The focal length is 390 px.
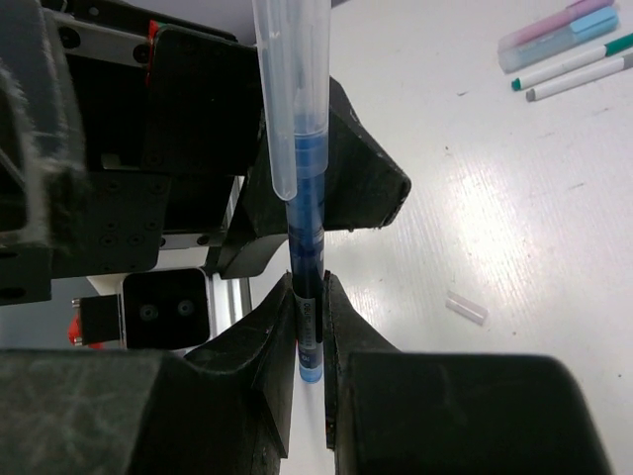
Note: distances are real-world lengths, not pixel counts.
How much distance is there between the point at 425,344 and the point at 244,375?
37.0 centimetres

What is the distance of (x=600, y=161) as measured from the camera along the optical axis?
38.6cm

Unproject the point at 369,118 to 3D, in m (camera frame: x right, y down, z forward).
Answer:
(0.058, -0.150, 0.497)

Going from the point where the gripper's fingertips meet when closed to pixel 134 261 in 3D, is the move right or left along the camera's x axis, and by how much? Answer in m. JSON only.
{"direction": "left", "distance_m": 0.073}

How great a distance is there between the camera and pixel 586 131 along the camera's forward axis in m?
0.399

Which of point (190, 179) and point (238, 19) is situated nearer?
point (190, 179)

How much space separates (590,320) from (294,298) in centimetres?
34.7

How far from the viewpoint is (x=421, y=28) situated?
50.5 centimetres

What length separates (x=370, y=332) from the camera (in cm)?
9.0

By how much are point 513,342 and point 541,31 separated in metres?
0.344

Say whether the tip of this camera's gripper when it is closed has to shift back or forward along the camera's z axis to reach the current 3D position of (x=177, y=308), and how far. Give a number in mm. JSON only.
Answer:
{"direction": "forward", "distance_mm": 49}

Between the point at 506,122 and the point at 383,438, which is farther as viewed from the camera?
the point at 506,122

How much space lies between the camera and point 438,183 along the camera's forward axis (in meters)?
0.441

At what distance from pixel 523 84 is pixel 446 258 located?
0.216m

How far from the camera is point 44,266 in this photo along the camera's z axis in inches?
4.82

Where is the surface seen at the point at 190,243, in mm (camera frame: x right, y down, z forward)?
(-62, 4, 181)

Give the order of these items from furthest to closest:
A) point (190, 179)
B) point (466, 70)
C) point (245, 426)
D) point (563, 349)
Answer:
point (466, 70) > point (563, 349) > point (190, 179) > point (245, 426)

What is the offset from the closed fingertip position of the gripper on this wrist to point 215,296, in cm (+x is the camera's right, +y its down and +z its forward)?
(-13.6, 6.1, 35.7)

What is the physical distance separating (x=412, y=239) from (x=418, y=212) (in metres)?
0.033

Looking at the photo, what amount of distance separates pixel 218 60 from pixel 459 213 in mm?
351

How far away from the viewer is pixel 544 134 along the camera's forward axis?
41.3 cm

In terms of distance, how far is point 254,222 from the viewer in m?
0.141

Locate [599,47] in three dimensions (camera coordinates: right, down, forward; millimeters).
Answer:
(296, -202, 411)

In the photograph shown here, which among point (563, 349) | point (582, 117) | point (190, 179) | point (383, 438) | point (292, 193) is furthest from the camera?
point (582, 117)

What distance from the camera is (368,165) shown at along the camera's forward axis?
92 millimetres

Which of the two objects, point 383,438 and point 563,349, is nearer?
point 383,438

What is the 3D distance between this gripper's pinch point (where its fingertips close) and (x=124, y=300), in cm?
9.8
